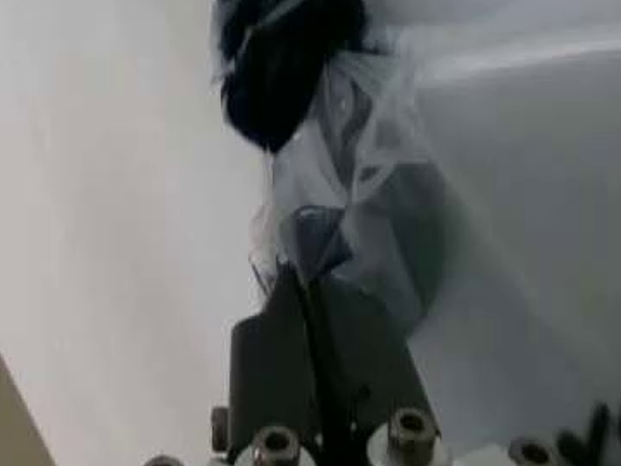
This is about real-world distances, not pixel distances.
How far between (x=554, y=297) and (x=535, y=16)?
58 millimetres

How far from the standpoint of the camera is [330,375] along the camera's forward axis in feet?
0.375

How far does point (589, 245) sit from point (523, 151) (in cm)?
2.5

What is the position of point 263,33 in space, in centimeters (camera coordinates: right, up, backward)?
(-1.5, 4.3, -16.7)

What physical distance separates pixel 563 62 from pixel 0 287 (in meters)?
0.719

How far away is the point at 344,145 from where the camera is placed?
173mm

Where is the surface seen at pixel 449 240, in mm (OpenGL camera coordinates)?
(42, -2, -177)

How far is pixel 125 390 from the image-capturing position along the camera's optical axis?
1.600 ft

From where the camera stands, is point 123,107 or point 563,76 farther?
point 123,107

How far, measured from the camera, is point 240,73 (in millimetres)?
169

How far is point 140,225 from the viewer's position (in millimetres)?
367

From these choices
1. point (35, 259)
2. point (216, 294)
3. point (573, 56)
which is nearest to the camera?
point (573, 56)

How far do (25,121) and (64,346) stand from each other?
0.206 metres

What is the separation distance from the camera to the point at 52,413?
0.713 metres

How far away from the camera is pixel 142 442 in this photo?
0.497 m

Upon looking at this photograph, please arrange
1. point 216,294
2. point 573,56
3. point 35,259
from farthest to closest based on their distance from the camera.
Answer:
point 35,259, point 216,294, point 573,56

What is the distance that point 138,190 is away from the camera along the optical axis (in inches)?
13.93

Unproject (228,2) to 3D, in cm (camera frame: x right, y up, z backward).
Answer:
(-2.5, 5.1, -16.9)

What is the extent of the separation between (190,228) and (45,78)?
16.4 centimetres

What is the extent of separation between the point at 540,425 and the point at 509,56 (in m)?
0.081

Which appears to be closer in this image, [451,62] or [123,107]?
[451,62]

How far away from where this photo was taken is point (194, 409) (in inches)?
15.65

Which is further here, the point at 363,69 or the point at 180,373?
the point at 180,373
